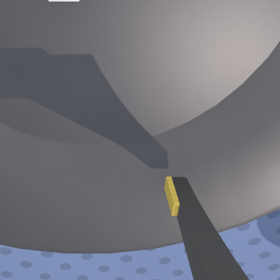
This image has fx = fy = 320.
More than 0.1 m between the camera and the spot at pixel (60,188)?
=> yes
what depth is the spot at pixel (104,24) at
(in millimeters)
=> Roughly 111 mm.
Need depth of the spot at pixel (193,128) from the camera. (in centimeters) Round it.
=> I'd estimate 14 cm.
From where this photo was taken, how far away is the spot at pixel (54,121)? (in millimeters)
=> Close to 131 mm.
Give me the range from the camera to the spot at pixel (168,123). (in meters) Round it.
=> It's about 0.14 m away.
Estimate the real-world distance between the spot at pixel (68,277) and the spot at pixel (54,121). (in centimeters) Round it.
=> Just about 13 cm.
